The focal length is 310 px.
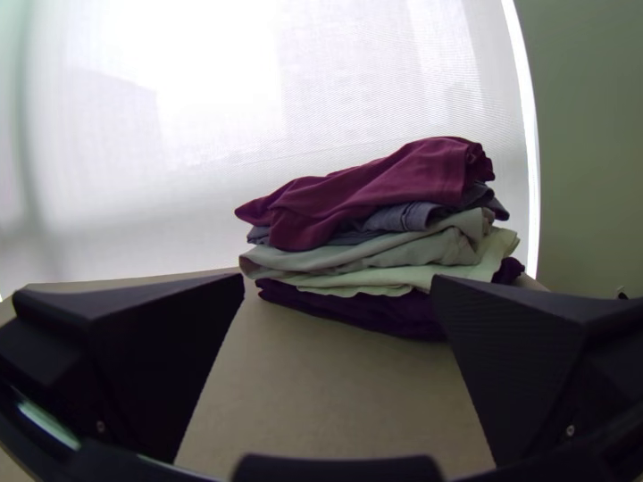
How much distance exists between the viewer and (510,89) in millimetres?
548

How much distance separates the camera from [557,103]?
1.633 feet

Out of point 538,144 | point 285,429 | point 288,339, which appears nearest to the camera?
point 285,429

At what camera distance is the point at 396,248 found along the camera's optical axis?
274mm

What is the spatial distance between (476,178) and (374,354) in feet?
0.662

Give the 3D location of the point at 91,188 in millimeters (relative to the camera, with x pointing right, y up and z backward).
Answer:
(-571, 107, -593)

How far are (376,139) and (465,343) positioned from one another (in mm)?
560

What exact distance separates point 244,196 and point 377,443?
0.525 m

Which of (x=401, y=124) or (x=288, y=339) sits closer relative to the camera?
(x=288, y=339)

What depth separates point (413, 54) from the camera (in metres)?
0.527

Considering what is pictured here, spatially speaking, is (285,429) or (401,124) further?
(401,124)

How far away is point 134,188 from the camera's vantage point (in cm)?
59.7

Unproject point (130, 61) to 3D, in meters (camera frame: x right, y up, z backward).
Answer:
(-0.443, 0.387, -0.505)

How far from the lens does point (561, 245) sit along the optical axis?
589 mm

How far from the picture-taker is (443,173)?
0.259 meters

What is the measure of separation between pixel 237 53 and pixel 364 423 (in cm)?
63.7

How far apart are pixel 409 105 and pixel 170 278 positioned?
61.4cm

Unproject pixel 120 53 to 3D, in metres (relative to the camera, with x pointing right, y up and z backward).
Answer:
(-0.481, 0.413, -0.496)

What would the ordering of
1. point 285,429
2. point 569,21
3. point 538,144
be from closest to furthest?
point 285,429 → point 569,21 → point 538,144

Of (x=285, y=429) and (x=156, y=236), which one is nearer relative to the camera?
(x=285, y=429)

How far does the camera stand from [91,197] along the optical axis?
60.0 centimetres

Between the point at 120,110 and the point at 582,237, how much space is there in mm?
1104

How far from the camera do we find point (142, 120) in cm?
55.3
